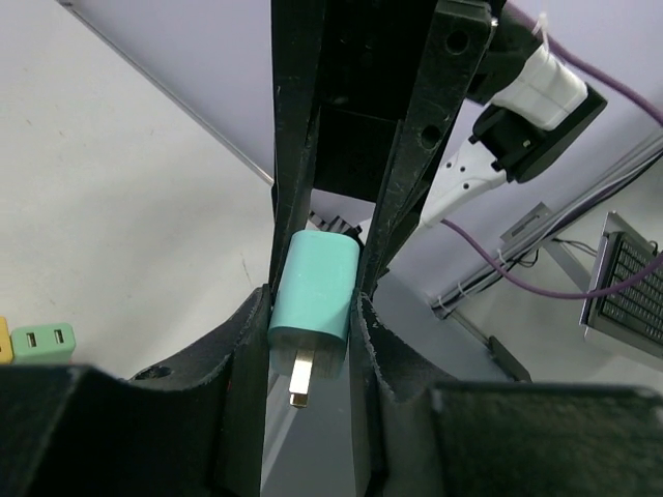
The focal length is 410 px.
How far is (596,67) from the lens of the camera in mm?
635

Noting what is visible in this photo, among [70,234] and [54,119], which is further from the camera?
[54,119]

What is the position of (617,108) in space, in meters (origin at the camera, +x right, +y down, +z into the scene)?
(0.470, -0.233, 0.654)

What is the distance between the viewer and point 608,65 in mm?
630

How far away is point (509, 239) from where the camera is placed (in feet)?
2.596

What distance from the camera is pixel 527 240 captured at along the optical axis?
760 millimetres

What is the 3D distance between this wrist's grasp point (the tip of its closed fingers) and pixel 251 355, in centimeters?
5.5

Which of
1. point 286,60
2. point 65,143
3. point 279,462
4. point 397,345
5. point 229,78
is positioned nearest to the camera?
point 397,345

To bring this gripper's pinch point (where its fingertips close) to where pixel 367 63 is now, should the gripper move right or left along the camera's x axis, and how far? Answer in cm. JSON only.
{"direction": "right", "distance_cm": 2.1}

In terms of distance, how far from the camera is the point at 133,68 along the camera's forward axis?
0.756 meters

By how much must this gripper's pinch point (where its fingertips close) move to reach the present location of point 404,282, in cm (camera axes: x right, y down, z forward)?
(16.9, 5.0, 74.0)

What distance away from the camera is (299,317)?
0.128 metres

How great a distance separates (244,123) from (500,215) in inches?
21.56

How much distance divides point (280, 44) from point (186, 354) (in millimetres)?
117

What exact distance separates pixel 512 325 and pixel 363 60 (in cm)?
91.8

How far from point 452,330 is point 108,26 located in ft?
3.158

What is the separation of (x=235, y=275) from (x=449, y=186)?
31.5 centimetres

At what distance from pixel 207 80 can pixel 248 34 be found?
0.420ft

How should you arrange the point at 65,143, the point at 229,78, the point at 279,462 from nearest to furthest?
the point at 279,462
the point at 65,143
the point at 229,78

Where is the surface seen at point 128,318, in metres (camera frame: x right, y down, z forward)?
(-0.218, 0.073, 0.438)

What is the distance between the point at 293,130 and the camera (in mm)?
158

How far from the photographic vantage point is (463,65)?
0.467 feet

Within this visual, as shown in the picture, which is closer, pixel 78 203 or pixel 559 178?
pixel 78 203

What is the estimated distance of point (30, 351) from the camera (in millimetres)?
294

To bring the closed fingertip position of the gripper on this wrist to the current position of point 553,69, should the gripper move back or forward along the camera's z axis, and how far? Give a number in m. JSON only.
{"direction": "forward", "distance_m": 0.204}

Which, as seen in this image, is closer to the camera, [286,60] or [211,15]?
[286,60]

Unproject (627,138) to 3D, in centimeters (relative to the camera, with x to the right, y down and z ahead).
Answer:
(49.7, -18.9, 67.0)
